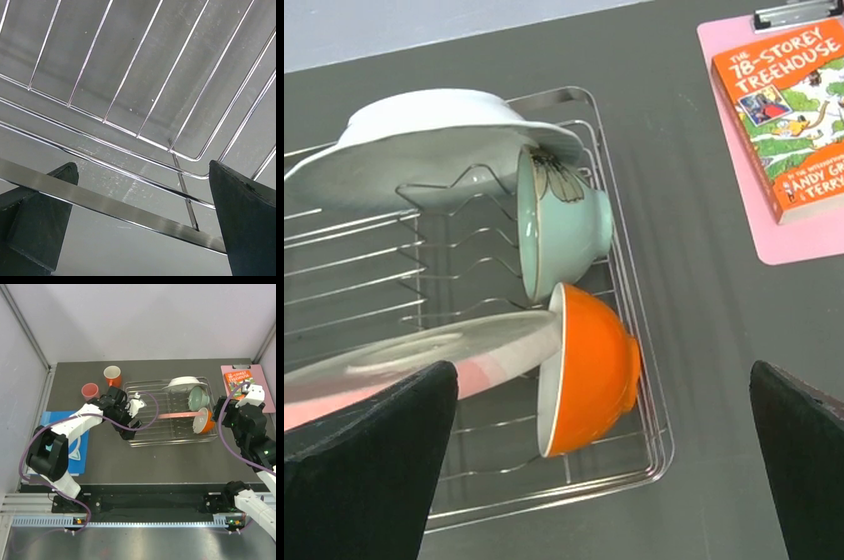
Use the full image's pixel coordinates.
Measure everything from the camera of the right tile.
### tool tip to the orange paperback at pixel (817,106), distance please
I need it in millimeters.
Approximately 419 millimeters.

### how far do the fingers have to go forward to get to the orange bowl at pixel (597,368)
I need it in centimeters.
Approximately 7.8 centimeters.

